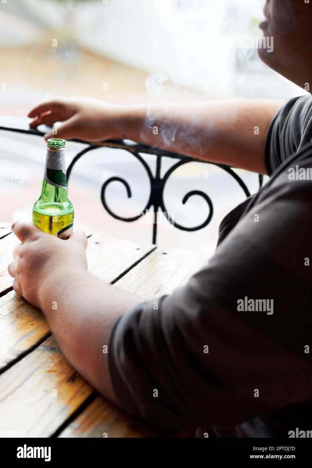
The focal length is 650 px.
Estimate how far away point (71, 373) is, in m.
0.799
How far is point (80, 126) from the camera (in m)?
1.264
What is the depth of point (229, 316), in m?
0.685
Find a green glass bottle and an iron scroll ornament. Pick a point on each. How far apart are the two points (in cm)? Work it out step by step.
Green glass bottle: pixel (54, 194), depth: about 97.5 cm
Iron scroll ornament: pixel (158, 184), depth: about 137.1 cm
Offset across the image: about 16.4 cm
Depth offset = 137.1 - 97.5 = 39.6 cm
Total distance = sqrt(offset across the image^2 + depth offset^2) = sqrt(16.4^2 + 39.6^2) = 42.9 cm
